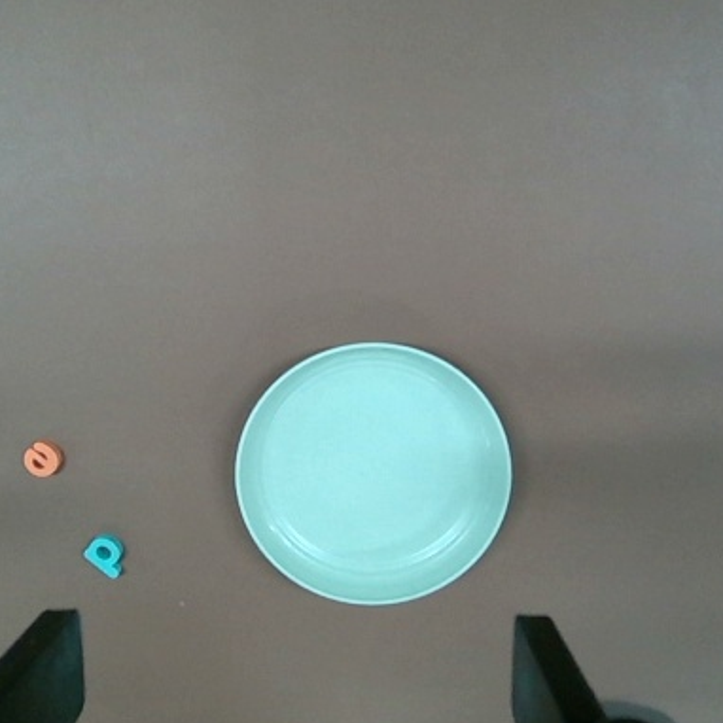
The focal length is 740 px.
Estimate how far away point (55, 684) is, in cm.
13.7
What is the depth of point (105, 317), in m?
0.531
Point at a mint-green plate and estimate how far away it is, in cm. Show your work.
Pixel: (375, 464)
Edge pixels: (237, 474), (510, 474)
Span in the image = 510 - 237 = 273 px
True span: about 19.7 cm
Depth = focal length * true span / span in the image = 740 * 19.7 / 273 = 53.4 cm
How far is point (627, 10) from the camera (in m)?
0.490
